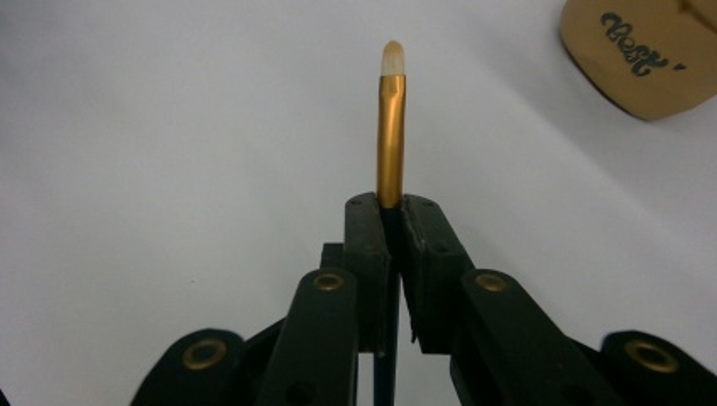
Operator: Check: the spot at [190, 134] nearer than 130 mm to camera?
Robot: No.
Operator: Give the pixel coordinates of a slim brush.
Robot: [389, 127]
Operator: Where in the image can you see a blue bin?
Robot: I can't answer that: there isn't a blue bin in the photo.
